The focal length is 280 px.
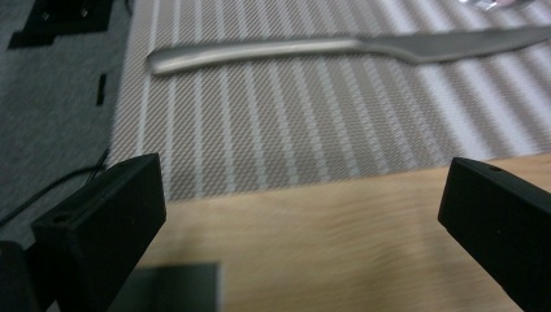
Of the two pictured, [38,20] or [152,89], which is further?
[38,20]

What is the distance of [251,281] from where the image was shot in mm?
99

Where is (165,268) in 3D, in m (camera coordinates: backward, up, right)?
(-0.101, -0.040, -0.039)

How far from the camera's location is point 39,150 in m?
0.66

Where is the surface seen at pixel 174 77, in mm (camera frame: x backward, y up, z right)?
(-145, 41, -52)

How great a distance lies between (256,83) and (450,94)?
9.8 cm

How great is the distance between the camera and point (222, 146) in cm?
12.5

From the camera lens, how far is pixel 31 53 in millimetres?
806

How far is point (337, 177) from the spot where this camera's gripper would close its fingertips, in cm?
1.7

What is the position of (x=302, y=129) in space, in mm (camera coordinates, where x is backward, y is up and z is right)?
(-130, 12, 12)

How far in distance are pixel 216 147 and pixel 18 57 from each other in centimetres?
101.4

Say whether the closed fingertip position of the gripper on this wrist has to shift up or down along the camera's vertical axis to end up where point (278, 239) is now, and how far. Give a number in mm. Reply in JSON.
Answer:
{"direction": "down", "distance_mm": 24}

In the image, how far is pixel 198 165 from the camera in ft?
0.40

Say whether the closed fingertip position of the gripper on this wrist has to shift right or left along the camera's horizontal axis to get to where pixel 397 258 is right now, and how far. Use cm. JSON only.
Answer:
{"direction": "right", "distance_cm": 3.5}

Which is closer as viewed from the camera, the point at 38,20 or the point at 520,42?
the point at 520,42

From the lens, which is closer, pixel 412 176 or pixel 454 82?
pixel 412 176

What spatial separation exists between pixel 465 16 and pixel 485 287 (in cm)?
15.7

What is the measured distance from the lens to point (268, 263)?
10.2 cm

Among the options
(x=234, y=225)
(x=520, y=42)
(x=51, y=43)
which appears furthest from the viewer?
(x=51, y=43)

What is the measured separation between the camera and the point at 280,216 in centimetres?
11.0

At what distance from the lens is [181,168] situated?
0.394 feet

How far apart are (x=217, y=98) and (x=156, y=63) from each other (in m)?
0.04

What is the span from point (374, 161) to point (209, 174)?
0.232 feet

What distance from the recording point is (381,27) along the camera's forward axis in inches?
6.51

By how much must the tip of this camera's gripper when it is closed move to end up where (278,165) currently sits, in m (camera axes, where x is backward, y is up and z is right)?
(-0.007, 0.003, -0.008)

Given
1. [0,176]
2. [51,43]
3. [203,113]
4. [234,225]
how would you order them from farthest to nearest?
[51,43] > [0,176] > [203,113] > [234,225]
